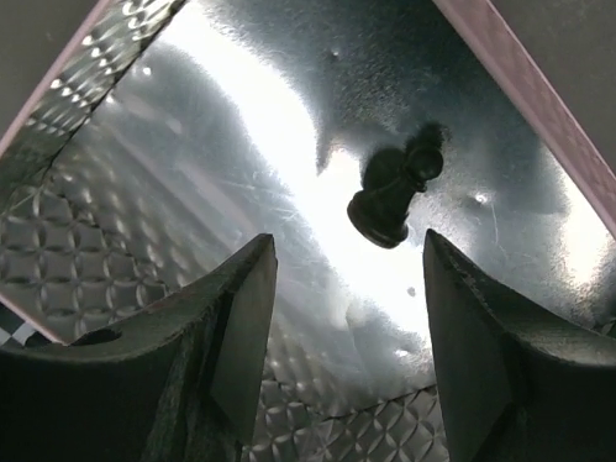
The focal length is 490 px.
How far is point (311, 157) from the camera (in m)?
0.163
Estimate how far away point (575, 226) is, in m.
0.152
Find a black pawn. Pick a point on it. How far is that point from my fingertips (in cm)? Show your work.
Where the fingertips would meet: at (350, 242), depth ≈ 14.9 cm
Black pawn: at (378, 210), depth ≈ 14.9 cm
Forward = object depth - fingertip depth = 14.9 - 14.9 = 0.0 cm
Right of the fingertips ≈ 0.9 cm
Down from the fingertips ≈ -1.0 cm
Distance = √(forward² + right² + down²) = √(0.0² + 0.9² + (-1.0)²) = 1.3 cm
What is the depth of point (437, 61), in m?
0.137
